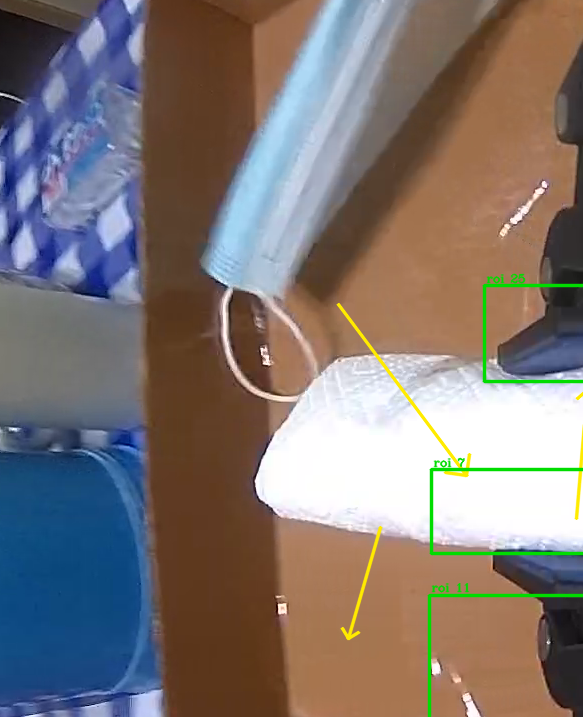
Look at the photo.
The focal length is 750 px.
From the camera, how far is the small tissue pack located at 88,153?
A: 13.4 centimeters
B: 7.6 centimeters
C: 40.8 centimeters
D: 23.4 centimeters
C
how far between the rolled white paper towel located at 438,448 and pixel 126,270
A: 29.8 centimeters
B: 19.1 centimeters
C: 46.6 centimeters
A
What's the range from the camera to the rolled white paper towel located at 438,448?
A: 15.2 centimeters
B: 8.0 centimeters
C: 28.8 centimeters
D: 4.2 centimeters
A
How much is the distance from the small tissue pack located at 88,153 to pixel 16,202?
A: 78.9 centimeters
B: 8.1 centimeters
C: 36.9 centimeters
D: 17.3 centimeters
D
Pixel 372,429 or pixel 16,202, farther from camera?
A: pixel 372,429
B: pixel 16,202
B
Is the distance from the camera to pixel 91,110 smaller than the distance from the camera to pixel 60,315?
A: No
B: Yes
A
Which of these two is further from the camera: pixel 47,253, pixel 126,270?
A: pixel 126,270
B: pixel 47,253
B
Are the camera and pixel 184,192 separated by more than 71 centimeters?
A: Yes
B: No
B
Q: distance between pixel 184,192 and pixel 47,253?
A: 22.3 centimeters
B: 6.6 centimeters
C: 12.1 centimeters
A
